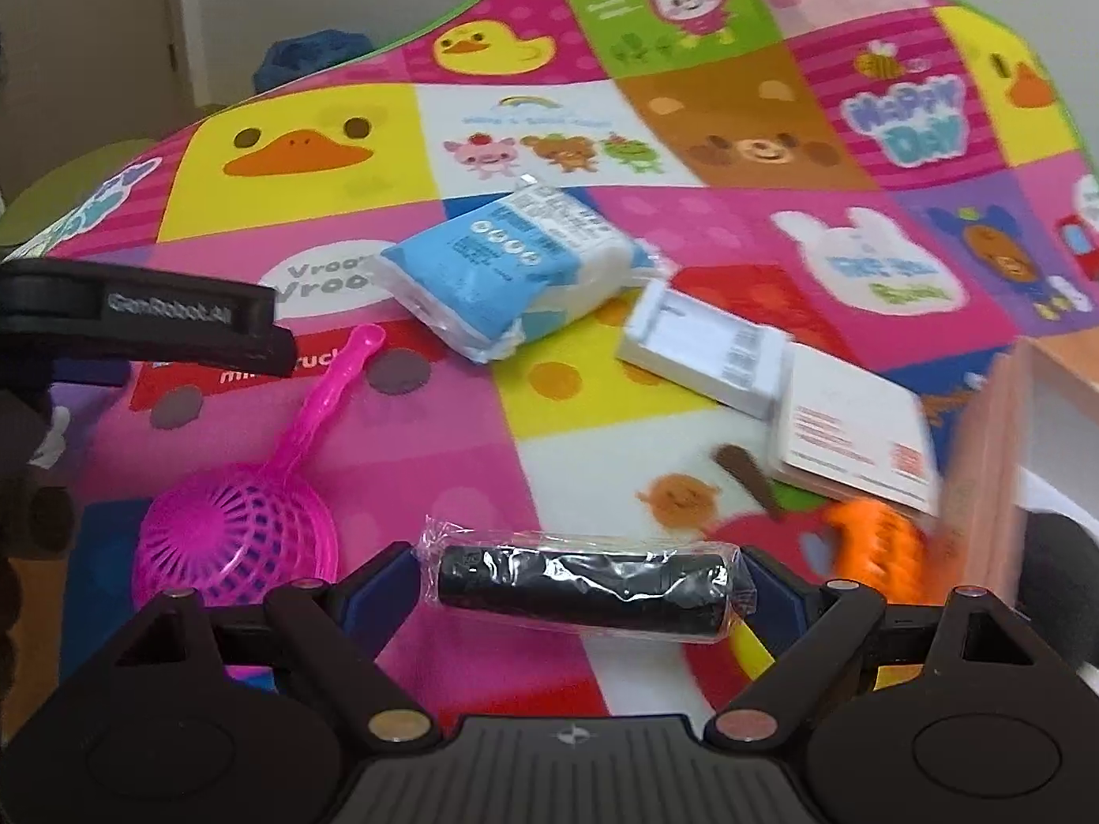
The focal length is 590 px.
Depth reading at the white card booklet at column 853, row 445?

Close to 9.4 in.

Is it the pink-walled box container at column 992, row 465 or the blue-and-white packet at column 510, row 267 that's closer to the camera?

The closer one is the pink-walled box container.

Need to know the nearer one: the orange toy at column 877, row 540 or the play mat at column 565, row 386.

It looks like the orange toy is nearer.

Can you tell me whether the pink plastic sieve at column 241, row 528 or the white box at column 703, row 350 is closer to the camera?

The pink plastic sieve is closer.

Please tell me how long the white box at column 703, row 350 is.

3.0 in or so.

